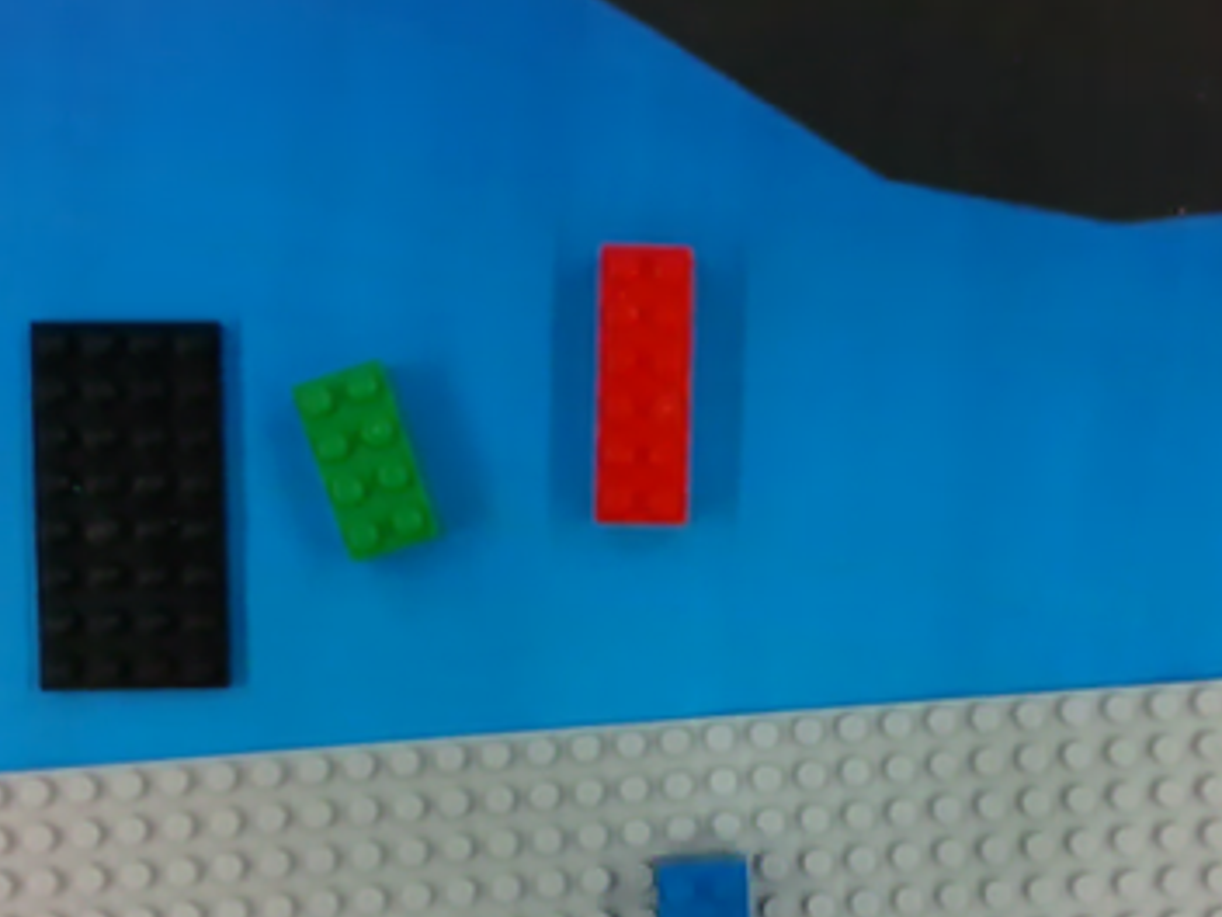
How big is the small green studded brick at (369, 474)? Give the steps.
Actual span: about 3.1 cm
Endpoints: (337, 376), (394, 547)
Apparent span = sqrt((394 - 337)^2 + (547 - 376)^2) = 180 px
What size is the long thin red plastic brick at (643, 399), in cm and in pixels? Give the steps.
Actual span: about 4.8 cm
Endpoints: (641, 523), (647, 249)
Apparent span = sqrt((647 - 641)^2 + (523 - 249)^2) = 274 px
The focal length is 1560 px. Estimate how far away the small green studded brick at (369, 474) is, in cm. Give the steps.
Distance = focal length * actual span / apparent span = 1560 * 3.1 / 180 = 26.9 cm
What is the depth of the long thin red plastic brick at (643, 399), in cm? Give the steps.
Distance = focal length * actual span / apparent span = 1560 * 4.8 / 274 = 27.3 cm
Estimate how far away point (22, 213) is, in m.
0.275
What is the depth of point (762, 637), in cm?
28.2
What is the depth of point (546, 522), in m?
0.280
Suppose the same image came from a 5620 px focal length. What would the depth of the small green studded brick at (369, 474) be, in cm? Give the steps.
Distance = focal length * actual span / apparent span = 5620 * 3.1 / 180 = 96.8 cm
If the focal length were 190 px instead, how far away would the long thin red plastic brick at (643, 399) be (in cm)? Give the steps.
Distance = focal length * actual span / apparent span = 190 * 4.8 / 274 = 3.3 cm
